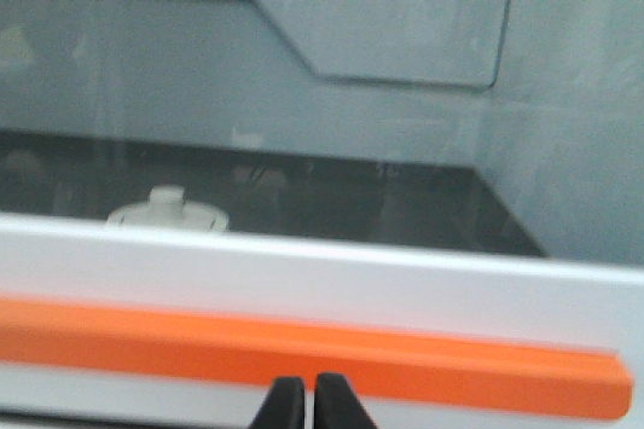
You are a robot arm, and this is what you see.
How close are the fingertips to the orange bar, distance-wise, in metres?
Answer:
It measures 0.143 metres.
